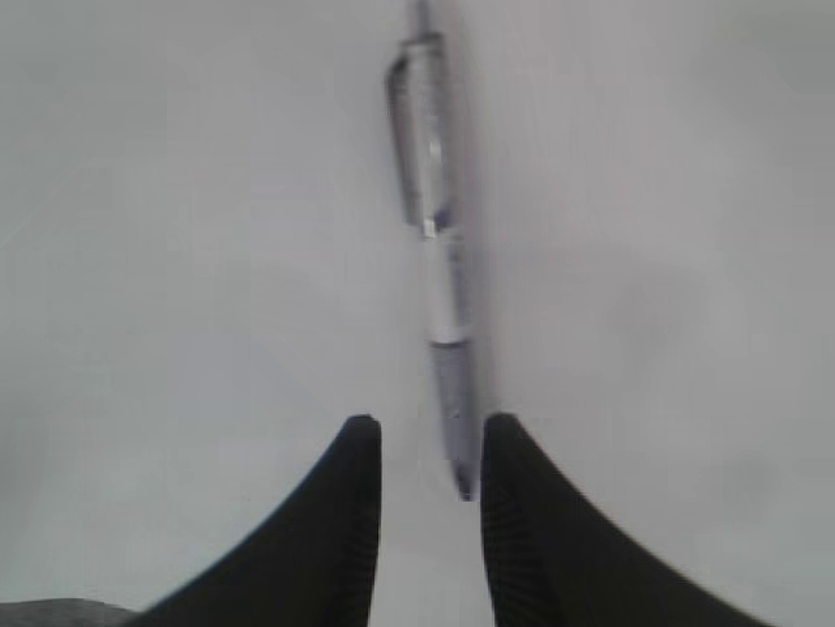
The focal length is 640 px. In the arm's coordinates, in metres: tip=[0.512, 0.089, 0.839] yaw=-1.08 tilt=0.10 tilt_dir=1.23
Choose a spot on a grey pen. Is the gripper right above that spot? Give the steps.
Grey pen: at (419, 79)
Spot straight below the gripper: (443, 339)
Error right in the image: about -0.008 m
Error up in the image: about 0.070 m
Image right, in the arm's axes = (cos(yaw), sin(yaw)) = (cos(-1.08), sin(-1.08)) = (0.471, -0.882)
Image up, in the arm's axes = (-sin(yaw), cos(yaw)) = (0.882, 0.471)
Move = error right * image right + error up * image up = -0.008 * (0.471, -0.882) + 0.070 * (0.882, 0.471) = (0.058, 0.040) m
Goal = tip + move = (0.512, 0.089) + (0.058, 0.040) = (0.570, 0.129) m
Length of the move = sqrt(0.058^2 + 0.040^2) = 0.070 m
Lined up (within 0.02 m)? 0.070 >= 0.02, so no
